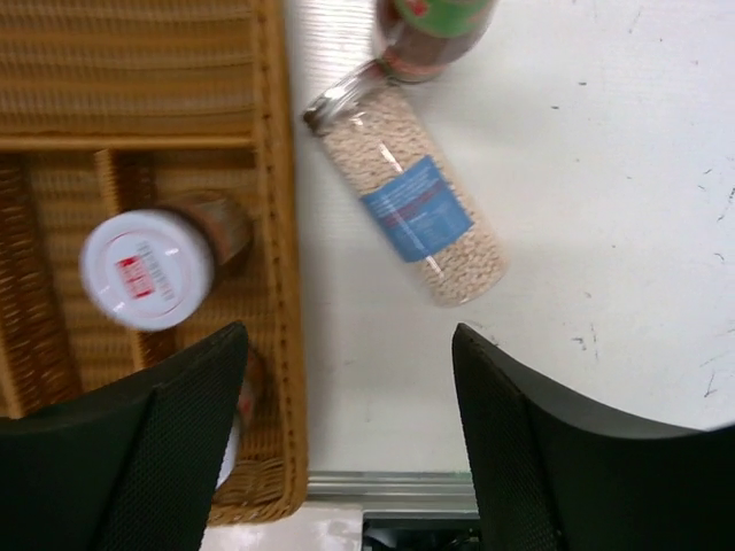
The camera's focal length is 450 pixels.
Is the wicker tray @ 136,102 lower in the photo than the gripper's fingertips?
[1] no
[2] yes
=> 1
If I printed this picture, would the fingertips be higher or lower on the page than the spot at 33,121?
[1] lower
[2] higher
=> 1
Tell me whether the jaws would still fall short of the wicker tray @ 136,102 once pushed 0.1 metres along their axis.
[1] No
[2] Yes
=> 2
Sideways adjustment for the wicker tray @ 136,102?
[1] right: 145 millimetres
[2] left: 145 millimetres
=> 2
